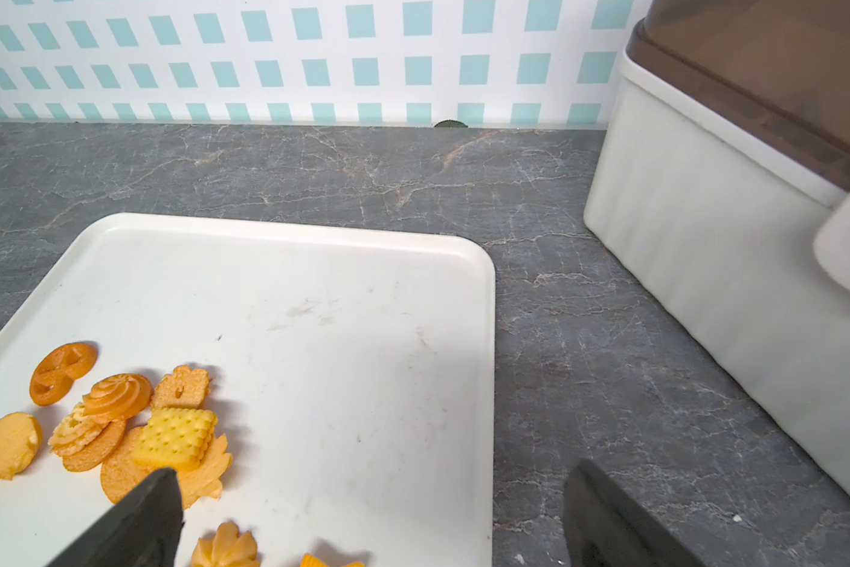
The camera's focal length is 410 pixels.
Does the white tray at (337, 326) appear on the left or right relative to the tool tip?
left
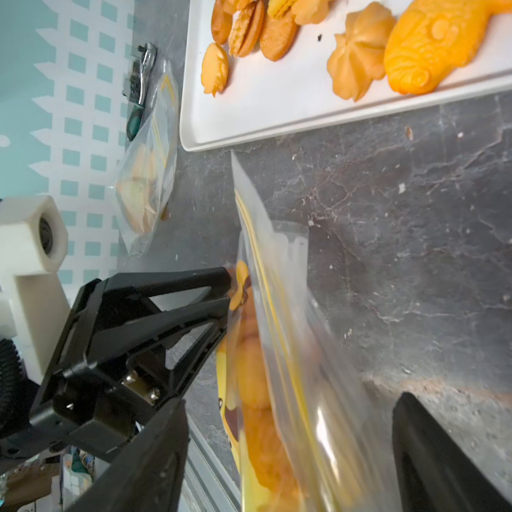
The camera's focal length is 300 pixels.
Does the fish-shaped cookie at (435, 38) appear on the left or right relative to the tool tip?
right
